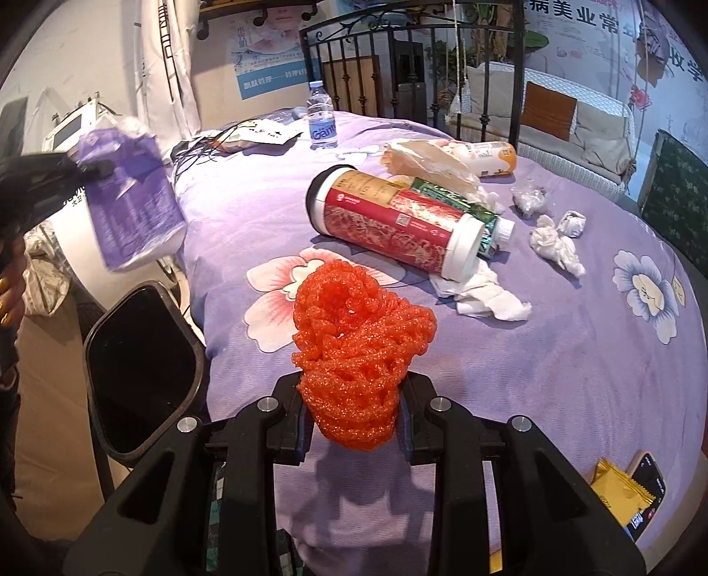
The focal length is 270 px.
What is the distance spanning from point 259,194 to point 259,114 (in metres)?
1.226

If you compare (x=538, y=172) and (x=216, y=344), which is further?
(x=538, y=172)

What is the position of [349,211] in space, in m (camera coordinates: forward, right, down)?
(0.253, -0.005, -0.072)

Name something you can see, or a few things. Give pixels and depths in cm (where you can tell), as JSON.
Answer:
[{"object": "upright water bottle", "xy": [322, 119]}, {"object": "bin", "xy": [141, 367], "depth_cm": 40.8}, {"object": "tipped canister", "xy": [398, 221], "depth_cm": 23.1}, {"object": "tissue", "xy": [482, 297], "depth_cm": 21.6}, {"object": "wrapper", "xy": [429, 163], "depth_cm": 27.7}, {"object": "table", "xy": [552, 377], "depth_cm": 16.8}]

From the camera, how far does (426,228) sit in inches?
8.67

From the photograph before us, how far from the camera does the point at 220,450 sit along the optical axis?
6.1 centimetres

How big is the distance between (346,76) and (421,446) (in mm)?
1516

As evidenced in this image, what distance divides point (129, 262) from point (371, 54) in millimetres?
1290

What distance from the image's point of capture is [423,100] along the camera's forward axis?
144.3 cm

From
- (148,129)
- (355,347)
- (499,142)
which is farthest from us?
(148,129)

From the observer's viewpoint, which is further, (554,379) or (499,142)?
(499,142)

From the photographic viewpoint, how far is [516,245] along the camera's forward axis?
285mm

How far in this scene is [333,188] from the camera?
0.850ft

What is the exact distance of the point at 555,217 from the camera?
1.014ft

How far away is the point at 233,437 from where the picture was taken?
6.1cm

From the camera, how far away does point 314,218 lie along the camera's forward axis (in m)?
0.281

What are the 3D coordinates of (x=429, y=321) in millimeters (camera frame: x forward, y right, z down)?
(108, 30, 14)

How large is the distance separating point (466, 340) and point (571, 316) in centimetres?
12.5
